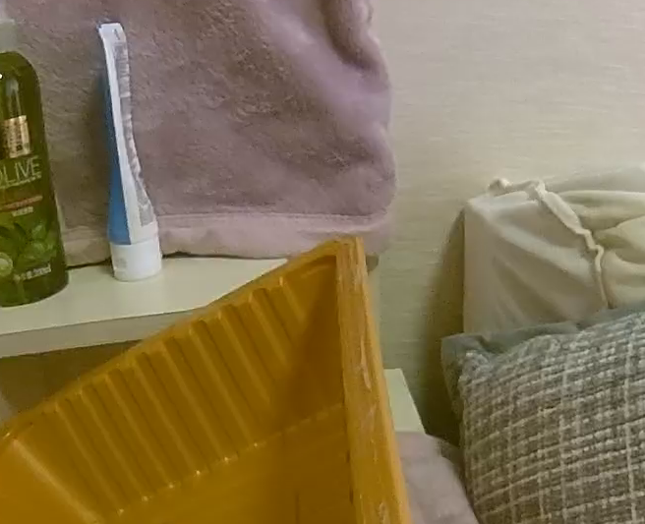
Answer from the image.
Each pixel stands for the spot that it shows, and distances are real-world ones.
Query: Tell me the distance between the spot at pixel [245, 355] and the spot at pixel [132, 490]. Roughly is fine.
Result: My estimate is 9 centimeters.
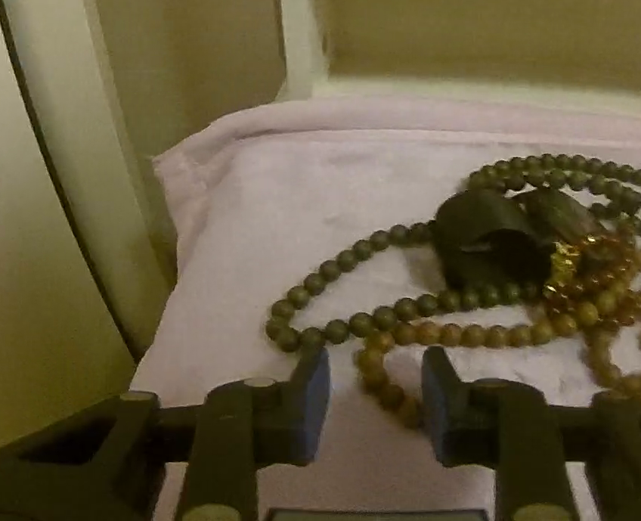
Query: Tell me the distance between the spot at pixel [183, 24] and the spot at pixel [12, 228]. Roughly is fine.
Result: My estimate is 18 centimeters.
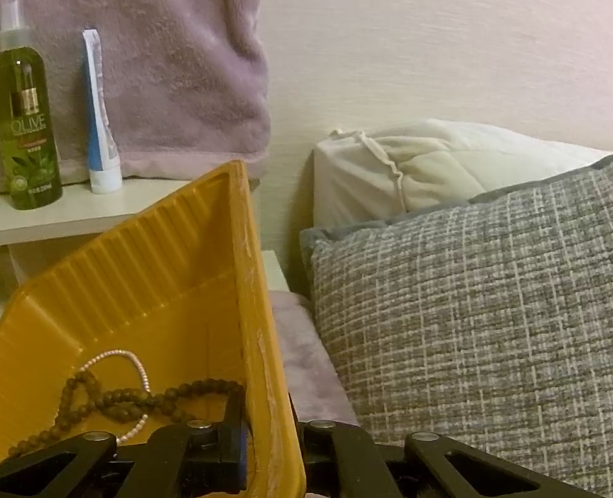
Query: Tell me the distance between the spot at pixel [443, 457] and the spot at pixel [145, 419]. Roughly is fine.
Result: My estimate is 19 centimeters.
